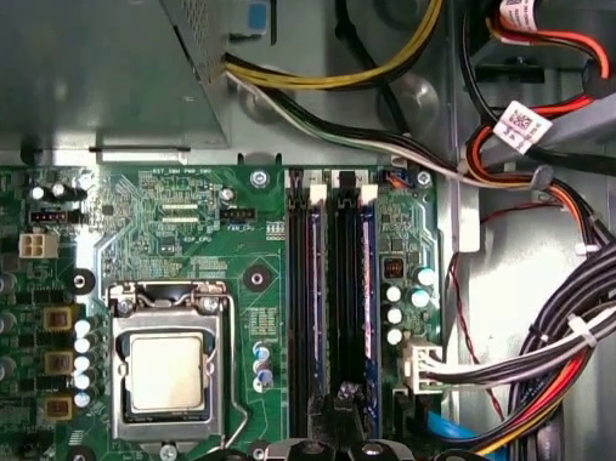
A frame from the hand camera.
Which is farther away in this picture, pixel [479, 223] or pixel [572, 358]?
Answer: pixel [479, 223]
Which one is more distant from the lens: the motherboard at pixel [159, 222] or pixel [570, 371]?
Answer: motherboard at pixel [159, 222]
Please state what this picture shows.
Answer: The picture shows the interior of a computer case, with a green circuit board, a processor, memory modules and bundles of cables.
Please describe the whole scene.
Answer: A green circuit board is mounted inside a grey metal computer case, with a square silver processor held in a metal frame and upright memory slots to its right. Bundles of coloured cables run across the top and down the right side, and some are joined to the board by a white connector. Part of a dark gripper is visible at the bottom edge.
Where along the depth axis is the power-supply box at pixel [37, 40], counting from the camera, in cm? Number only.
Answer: 10.0
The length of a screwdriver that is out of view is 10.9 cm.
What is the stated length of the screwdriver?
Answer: 10.9 cm
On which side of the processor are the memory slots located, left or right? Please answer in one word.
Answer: Right
